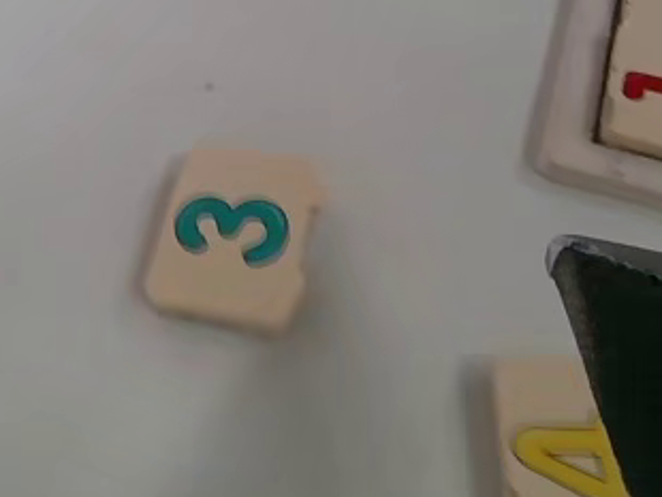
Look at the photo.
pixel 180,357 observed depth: 14.0 cm
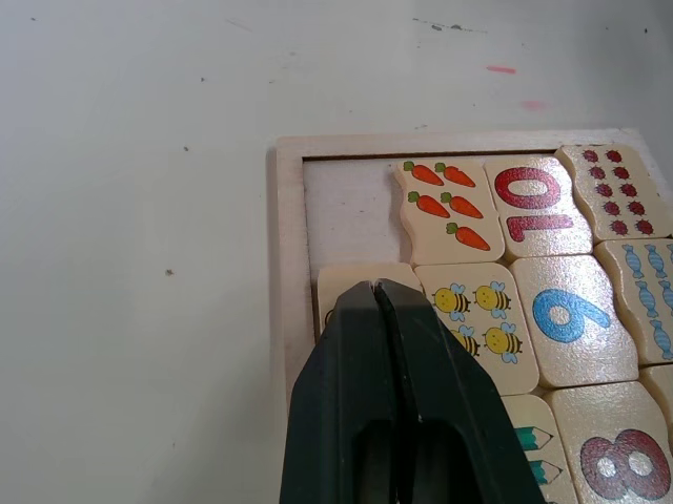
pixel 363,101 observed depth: 14.4 cm
